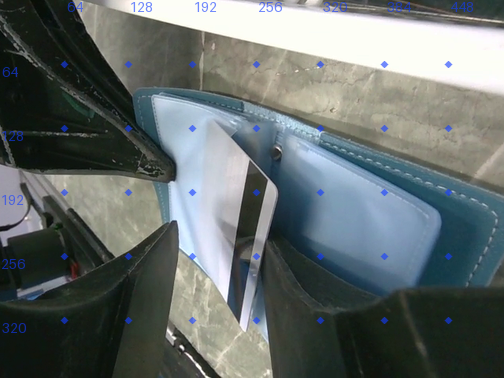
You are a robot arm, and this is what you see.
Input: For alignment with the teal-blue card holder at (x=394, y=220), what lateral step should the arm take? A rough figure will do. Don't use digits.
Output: right: six centimetres
